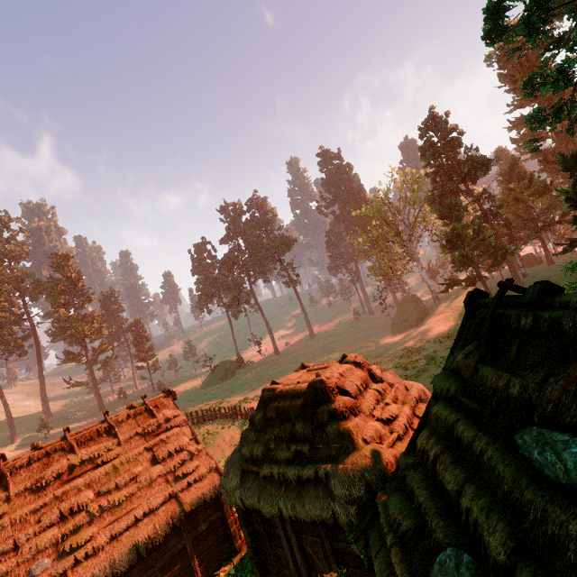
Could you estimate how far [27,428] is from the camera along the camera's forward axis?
52.8m

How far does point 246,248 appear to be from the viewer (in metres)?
66.9

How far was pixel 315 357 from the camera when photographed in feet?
155

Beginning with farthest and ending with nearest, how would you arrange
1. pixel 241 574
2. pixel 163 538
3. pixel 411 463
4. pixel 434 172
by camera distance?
1. pixel 434 172
2. pixel 163 538
3. pixel 241 574
4. pixel 411 463

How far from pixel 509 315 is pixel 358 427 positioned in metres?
5.58

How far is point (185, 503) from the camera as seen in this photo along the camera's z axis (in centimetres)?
1270

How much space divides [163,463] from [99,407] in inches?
2144

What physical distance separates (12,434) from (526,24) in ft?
257

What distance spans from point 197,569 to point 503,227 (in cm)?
4595

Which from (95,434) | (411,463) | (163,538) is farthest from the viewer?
(95,434)

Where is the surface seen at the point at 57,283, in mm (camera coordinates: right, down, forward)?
(-44111, -946, 55031)

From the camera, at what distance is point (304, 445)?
30.5 ft

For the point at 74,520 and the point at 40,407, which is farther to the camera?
the point at 40,407

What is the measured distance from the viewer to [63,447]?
13.6m

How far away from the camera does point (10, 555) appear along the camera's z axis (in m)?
10.2

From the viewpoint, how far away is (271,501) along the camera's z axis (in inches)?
357

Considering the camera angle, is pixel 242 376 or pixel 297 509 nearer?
pixel 297 509

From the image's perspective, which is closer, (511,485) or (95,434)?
(511,485)

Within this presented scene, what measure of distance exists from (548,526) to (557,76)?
1090 inches

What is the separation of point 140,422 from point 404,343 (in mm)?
33088

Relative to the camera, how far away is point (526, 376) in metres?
4.43

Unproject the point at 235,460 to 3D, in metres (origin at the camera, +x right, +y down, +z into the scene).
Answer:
(-1.97, 6.41, 10.77)

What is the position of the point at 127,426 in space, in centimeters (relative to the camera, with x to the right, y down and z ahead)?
(-847, 729, 1519)
